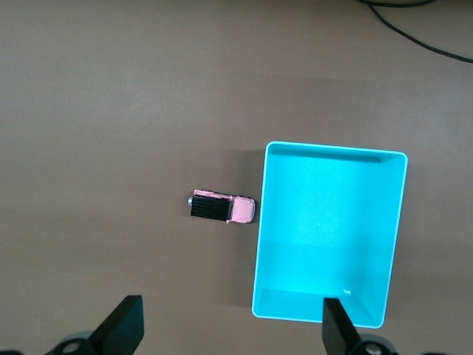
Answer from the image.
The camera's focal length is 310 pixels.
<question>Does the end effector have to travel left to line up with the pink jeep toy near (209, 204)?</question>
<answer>Yes.</answer>
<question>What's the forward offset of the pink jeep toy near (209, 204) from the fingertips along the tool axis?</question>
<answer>About 434 mm along the axis.</answer>
